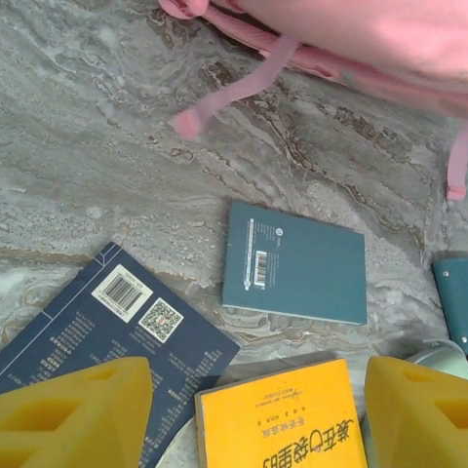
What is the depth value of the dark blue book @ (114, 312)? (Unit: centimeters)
approximately 27 cm
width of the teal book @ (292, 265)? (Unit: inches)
approximately 4 in
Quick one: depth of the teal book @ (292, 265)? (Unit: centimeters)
approximately 34 cm
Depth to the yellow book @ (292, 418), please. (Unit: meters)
approximately 0.30 m
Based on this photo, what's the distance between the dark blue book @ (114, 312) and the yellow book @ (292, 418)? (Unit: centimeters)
approximately 16 cm
